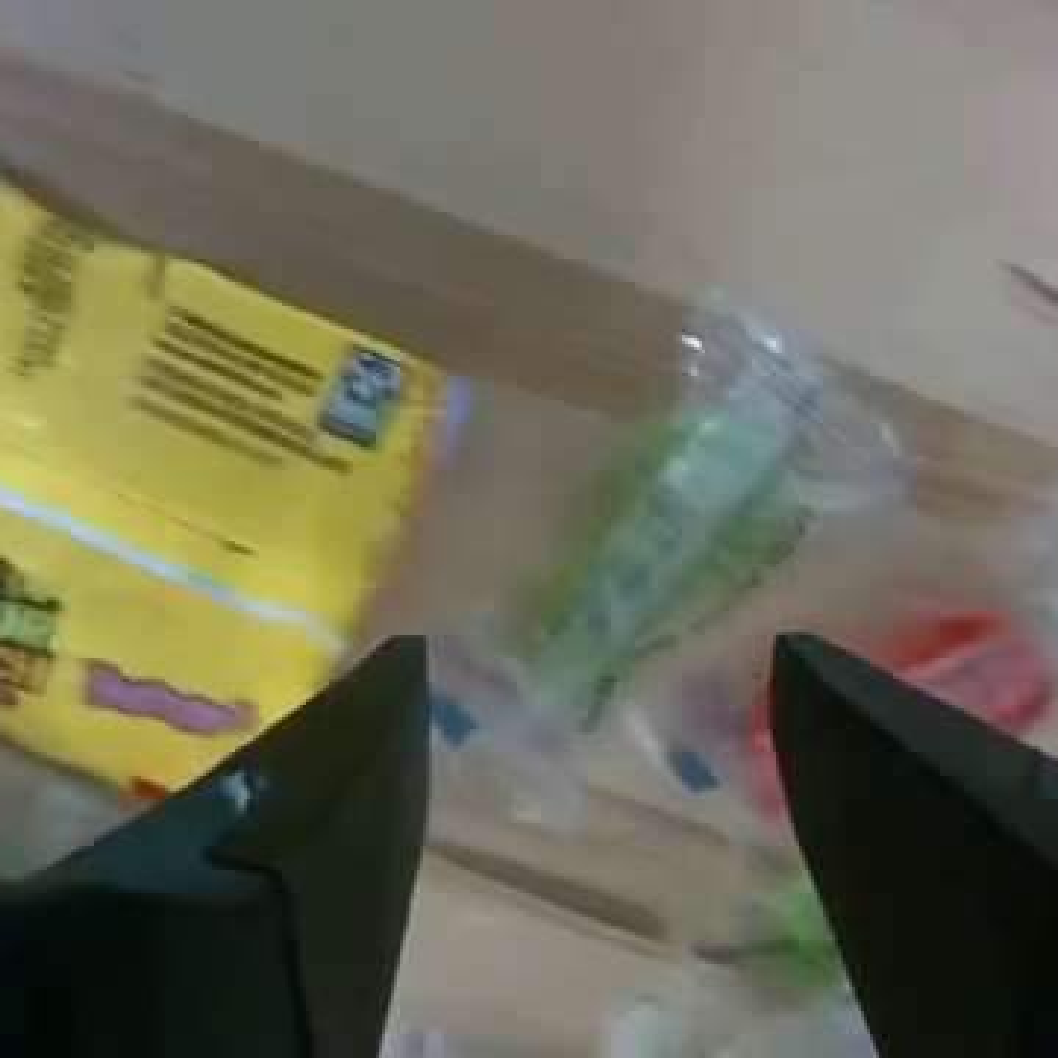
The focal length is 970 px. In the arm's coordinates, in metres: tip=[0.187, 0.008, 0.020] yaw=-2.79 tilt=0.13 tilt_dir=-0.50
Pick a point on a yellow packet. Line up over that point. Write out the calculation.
Yellow packet: pixel (107, 559)
Spot straight below the gripper: (628, 599)
Gap right in the picture ≈ -0.072 m
Gap up in the picture ≈ 0.006 m
Picture right, in the arm's axes = (cos(yaw), sin(yaw)) = (cos(-2.79), sin(-2.79)) = (-0.939, -0.344)
Picture up, in the arm's axes = (-sin(yaw), cos(yaw)) = (0.344, -0.939)
Move = gap right * picture right + gap up * picture up = -0.072 * (-0.939, -0.344) + 0.006 * (0.344, -0.939) = (0.070, 0.019) m
Target = tip + move = (0.187, 0.008) + (0.070, 0.019) = (0.257, 0.027) m
Distance to move = sqrt(0.070^2 + 0.019^2) = 0.073 m
Lined up already (within 0.02 m)? 0.073 >= 0.02, so no
